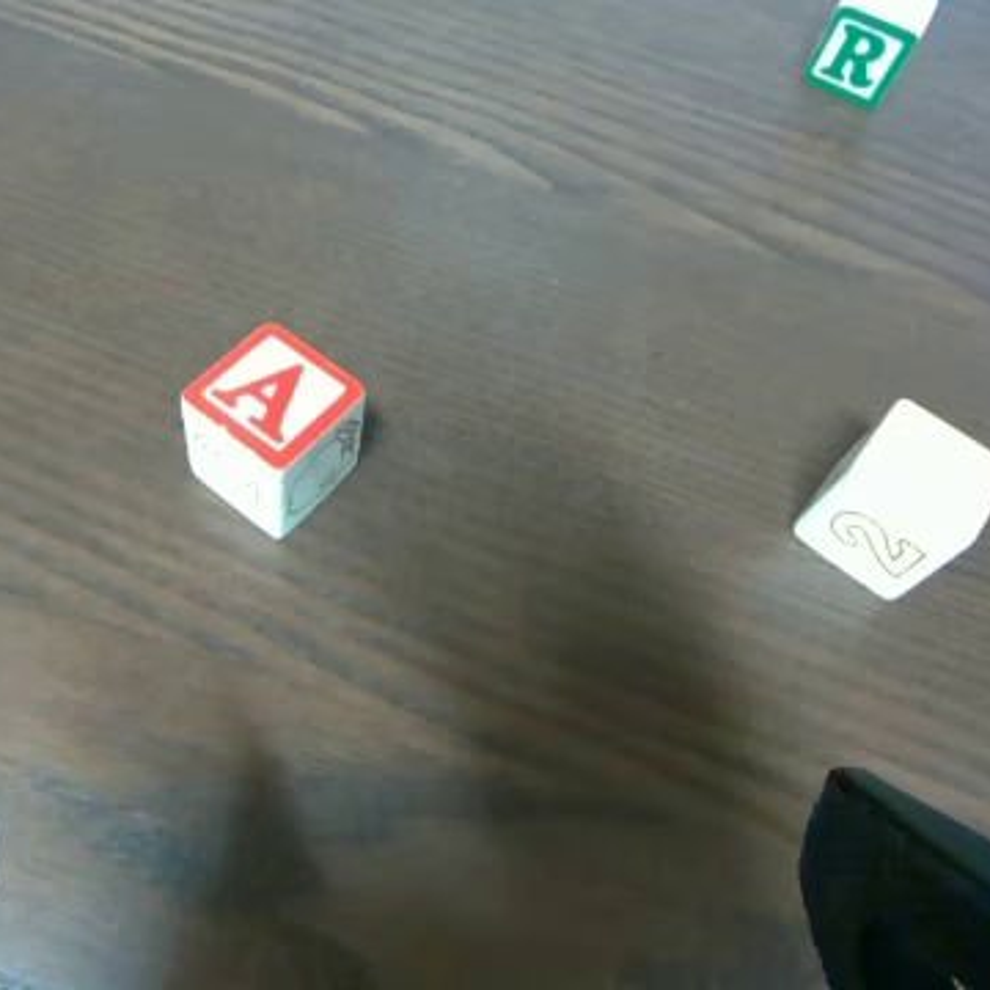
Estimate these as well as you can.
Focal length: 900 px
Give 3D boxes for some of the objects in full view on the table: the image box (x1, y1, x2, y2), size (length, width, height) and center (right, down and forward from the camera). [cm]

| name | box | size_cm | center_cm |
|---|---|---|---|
| white letter block | [182, 324, 366, 539] | [3.3, 3.3, 3.1] | [-5.0, -1.1, 20.3] |

